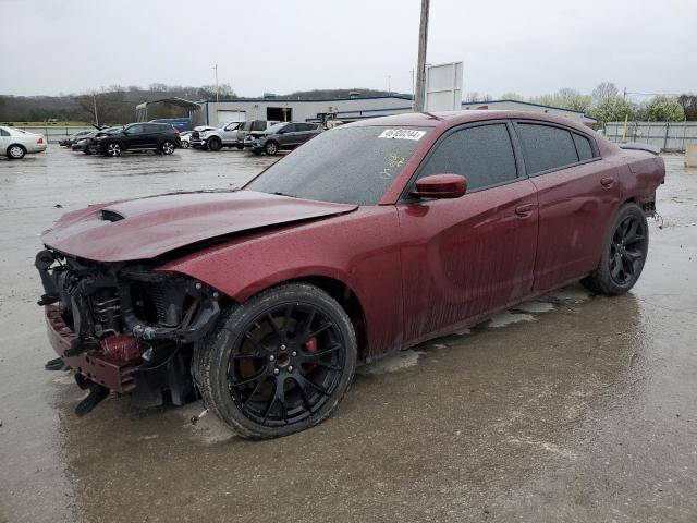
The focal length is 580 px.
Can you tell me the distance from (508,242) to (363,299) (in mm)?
1221

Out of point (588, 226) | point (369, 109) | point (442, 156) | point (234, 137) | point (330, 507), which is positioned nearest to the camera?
point (330, 507)

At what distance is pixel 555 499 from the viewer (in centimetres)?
234

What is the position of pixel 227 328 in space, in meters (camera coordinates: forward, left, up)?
(2.58, 0.54, -0.30)

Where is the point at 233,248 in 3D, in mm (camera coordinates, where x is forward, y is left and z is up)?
(2631, 525, 57)

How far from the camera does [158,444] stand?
2.82 metres

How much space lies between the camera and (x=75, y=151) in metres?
34.1

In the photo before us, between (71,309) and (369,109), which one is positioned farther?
(369,109)

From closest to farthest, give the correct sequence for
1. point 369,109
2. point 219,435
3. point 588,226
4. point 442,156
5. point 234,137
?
point 219,435, point 442,156, point 588,226, point 234,137, point 369,109

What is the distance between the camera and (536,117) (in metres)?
4.36

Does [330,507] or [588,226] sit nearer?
[330,507]

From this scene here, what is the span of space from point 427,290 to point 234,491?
152 centimetres

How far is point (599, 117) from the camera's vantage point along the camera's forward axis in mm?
57156

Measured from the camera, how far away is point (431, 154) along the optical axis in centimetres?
351

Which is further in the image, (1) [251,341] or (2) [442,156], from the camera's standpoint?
(2) [442,156]

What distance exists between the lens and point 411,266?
321 centimetres

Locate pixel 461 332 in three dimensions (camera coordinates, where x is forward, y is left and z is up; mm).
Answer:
(4234, -828, -524)

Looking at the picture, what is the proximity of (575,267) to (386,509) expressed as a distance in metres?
2.83

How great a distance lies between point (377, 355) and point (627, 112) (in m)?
58.7

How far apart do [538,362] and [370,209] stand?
1522mm

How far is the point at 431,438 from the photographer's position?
2809 millimetres

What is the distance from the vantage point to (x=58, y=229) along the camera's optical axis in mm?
3289

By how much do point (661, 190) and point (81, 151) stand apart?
30727 mm
